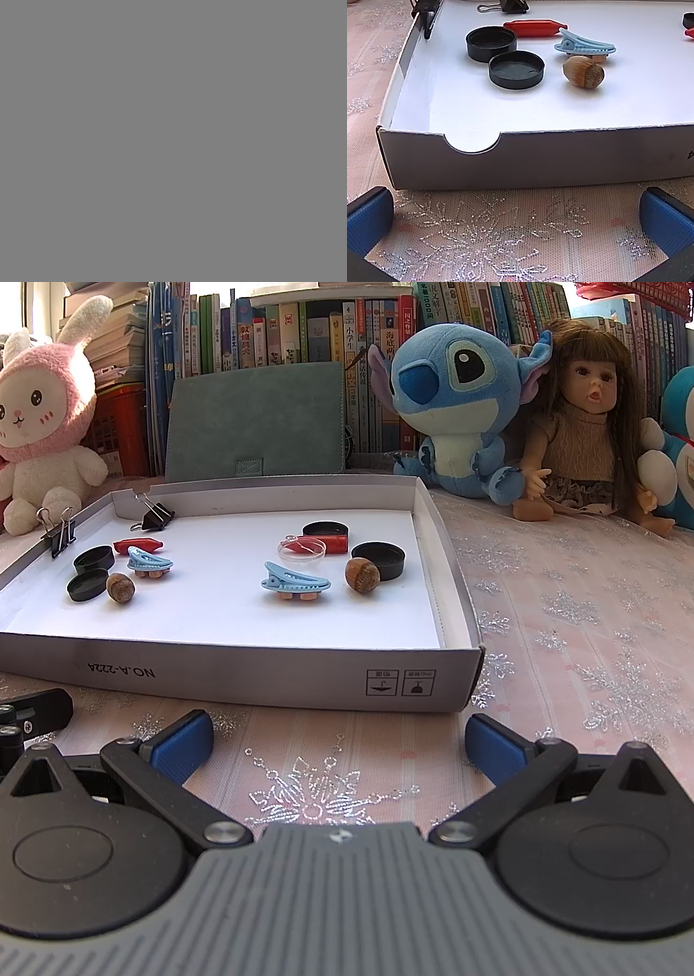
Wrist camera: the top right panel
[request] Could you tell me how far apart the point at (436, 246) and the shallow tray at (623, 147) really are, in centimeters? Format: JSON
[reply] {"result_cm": 8.3}
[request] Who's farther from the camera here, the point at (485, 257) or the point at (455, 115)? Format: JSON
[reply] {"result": "point at (455, 115)"}
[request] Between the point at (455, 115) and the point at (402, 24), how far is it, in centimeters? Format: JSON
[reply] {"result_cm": 13.4}
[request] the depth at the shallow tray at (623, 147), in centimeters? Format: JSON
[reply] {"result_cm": 14.8}
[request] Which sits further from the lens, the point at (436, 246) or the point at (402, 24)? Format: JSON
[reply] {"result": "point at (402, 24)"}
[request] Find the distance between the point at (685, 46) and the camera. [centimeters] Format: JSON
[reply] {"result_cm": 26.2}
